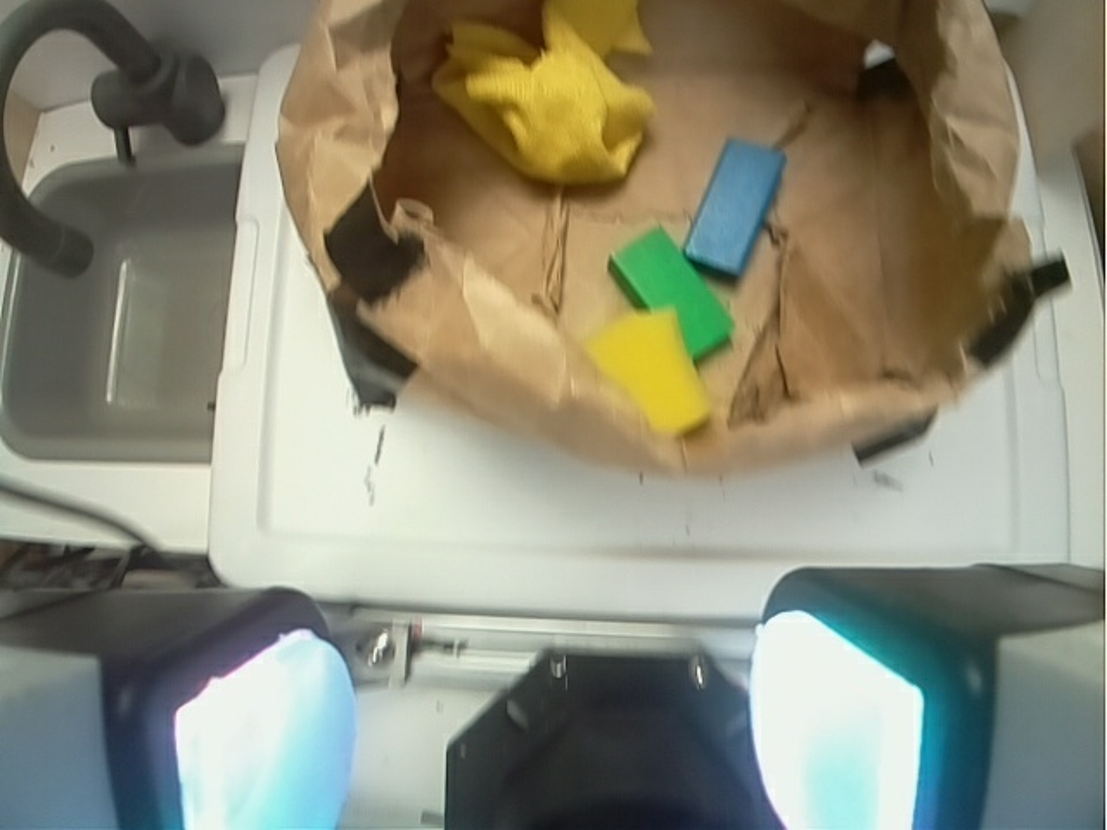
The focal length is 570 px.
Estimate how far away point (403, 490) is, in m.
0.281
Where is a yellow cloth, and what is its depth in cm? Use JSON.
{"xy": [545, 95], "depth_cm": 24.1}
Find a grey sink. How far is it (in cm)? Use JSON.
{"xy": [104, 329], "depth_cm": 30.9}
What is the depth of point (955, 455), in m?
0.263
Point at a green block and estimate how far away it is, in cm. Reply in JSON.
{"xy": [671, 289], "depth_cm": 26.3}
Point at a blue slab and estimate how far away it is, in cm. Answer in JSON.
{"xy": [735, 208], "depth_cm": 26.2}
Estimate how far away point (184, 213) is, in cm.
31.2
